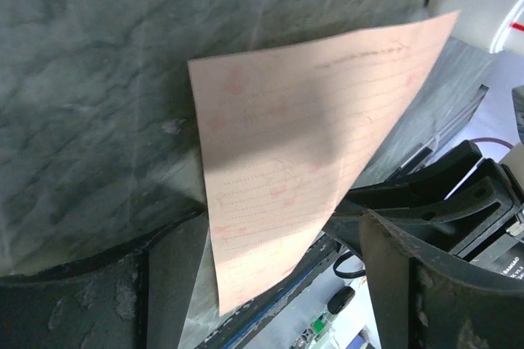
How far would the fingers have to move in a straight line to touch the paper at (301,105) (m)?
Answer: 0.051 m
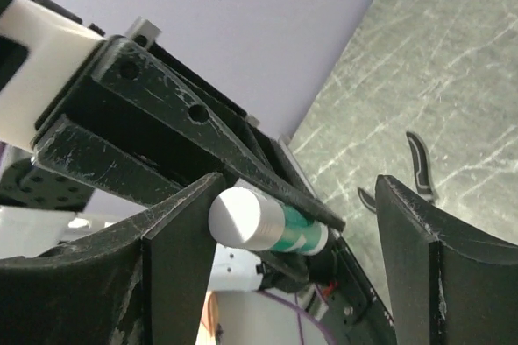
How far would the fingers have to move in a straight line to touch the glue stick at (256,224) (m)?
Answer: 0.030 m
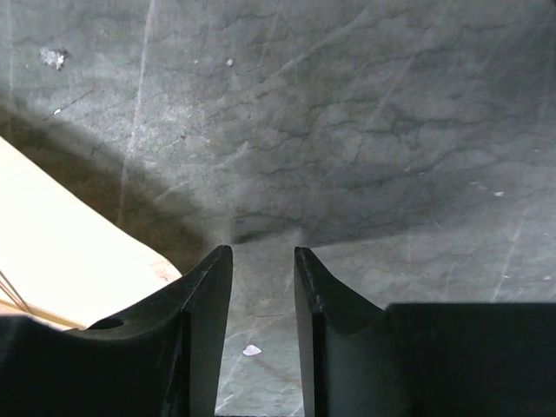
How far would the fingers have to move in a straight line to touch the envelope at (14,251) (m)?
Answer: 0.111 m
